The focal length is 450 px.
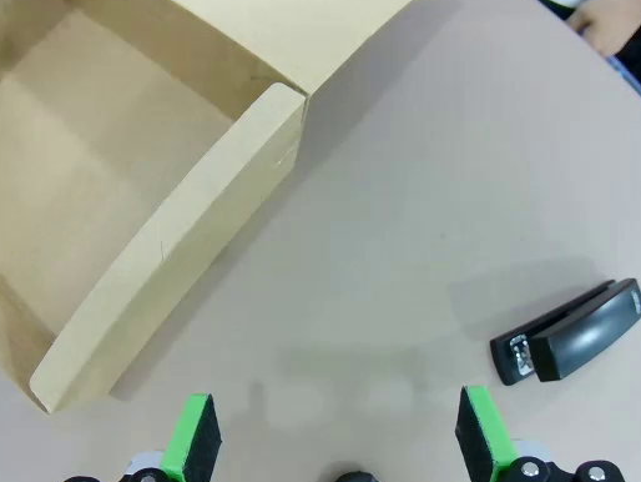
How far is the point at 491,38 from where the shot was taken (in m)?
0.325

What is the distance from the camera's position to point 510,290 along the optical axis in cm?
28.0

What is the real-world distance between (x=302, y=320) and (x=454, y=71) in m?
0.211

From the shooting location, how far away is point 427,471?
248 mm

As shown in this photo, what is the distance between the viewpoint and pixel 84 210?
25.6 centimetres

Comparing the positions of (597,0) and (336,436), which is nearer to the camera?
(336,436)

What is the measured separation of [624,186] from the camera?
12.33 inches

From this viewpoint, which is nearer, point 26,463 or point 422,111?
point 26,463

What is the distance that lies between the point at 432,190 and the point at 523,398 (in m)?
0.151

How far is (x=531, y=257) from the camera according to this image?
11.30 inches

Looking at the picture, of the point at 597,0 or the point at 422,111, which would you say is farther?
the point at 597,0

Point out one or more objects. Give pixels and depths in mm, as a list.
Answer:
- black stapler (568,334): 226 mm
- box (155,247): 173 mm

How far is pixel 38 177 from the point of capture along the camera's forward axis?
25.7 centimetres

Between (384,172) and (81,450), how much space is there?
0.843 feet

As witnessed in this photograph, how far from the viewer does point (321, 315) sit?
10.29 inches

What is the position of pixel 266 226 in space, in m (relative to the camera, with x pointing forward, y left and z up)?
(0.269, 0.032, 0.009)

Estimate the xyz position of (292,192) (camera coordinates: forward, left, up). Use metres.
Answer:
(0.275, 0.017, 0.029)

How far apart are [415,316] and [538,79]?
0.221 meters
